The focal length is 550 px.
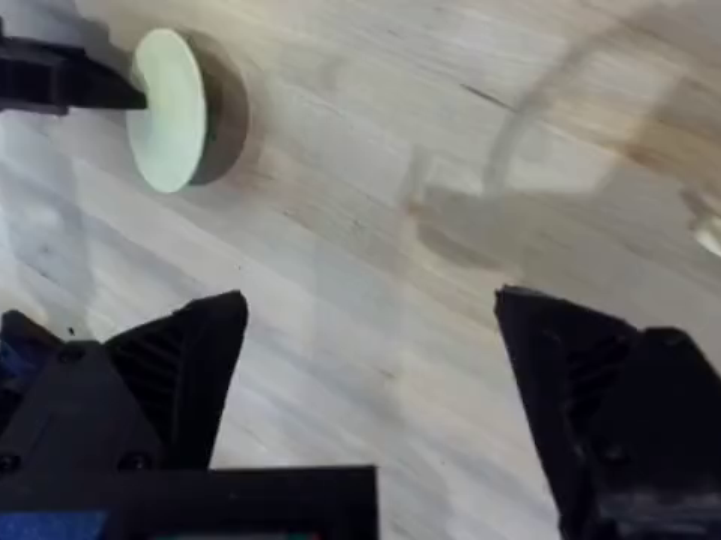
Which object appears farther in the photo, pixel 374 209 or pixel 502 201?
pixel 374 209

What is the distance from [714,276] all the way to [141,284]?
1.424 feet

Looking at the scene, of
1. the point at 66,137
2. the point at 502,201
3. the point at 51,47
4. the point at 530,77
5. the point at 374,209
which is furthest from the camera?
the point at 66,137

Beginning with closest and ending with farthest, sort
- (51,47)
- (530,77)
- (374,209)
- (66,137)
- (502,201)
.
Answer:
(530,77), (502,201), (374,209), (51,47), (66,137)

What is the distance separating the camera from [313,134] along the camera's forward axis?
38.4 centimetres

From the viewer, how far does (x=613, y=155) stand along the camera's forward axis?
314mm

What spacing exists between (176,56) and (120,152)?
0.110 meters

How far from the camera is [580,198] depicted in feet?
1.072

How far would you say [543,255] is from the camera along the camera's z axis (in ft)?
1.130

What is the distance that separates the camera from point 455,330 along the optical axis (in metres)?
0.382

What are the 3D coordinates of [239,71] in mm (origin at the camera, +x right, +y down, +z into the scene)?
(-87, -143, 394)

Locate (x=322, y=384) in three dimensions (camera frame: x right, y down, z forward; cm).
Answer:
(-3.1, 9.2, 44.3)

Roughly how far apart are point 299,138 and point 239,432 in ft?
0.888

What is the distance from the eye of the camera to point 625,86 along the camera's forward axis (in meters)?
0.302

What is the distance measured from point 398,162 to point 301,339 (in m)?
0.164

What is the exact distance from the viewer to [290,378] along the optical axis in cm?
45.4

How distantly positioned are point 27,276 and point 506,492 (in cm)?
48.7

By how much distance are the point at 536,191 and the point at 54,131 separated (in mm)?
408

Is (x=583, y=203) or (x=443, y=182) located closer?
(x=583, y=203)

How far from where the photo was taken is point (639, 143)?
0.307 m

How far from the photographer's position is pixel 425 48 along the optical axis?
33.9cm

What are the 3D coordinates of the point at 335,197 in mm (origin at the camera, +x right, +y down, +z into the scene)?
(-18, -52, 390)

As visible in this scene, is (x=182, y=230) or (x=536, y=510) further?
(x=182, y=230)
